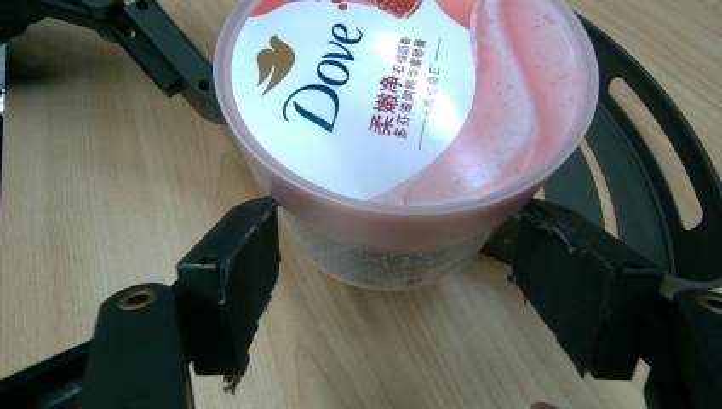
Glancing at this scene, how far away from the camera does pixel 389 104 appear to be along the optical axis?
0.247 feet

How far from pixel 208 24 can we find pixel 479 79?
0.994 feet

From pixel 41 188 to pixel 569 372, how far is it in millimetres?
303

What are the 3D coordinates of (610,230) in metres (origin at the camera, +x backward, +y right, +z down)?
(-0.209, 0.142, 0.015)

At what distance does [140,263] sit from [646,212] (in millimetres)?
285

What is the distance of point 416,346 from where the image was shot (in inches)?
6.86

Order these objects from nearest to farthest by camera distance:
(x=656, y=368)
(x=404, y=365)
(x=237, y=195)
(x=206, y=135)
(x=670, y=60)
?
(x=656, y=368) < (x=404, y=365) < (x=237, y=195) < (x=206, y=135) < (x=670, y=60)

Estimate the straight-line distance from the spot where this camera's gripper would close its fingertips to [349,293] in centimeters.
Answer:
8.6

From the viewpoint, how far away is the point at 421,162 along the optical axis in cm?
7.0

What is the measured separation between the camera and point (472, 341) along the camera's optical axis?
0.176 metres

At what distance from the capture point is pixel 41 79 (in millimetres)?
270

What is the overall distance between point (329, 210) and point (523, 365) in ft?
0.490

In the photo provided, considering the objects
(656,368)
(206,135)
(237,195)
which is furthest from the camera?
(206,135)

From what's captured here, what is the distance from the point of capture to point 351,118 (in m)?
0.074

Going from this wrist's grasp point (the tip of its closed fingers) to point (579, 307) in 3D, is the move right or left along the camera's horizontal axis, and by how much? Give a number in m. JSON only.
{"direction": "right", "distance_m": 0.034}

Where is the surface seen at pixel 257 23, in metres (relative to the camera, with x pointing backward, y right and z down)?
(-0.082, -0.023, -0.040)

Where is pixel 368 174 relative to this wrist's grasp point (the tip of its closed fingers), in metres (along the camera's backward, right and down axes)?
(0.043, -0.007, -0.012)

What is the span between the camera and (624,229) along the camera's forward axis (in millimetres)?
209

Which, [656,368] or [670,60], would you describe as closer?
[656,368]

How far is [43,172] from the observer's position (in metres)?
0.225

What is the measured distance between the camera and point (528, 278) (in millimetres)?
88

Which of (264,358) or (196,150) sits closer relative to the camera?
(264,358)

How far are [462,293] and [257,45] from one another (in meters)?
0.154

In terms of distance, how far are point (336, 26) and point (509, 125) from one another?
0.143ft

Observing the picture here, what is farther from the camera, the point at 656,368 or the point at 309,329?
the point at 309,329

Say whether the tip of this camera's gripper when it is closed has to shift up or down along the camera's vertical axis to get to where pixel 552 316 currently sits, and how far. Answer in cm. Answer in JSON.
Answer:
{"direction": "down", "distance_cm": 1.8}

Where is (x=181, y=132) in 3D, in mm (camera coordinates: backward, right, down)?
(-244, -118, -48)
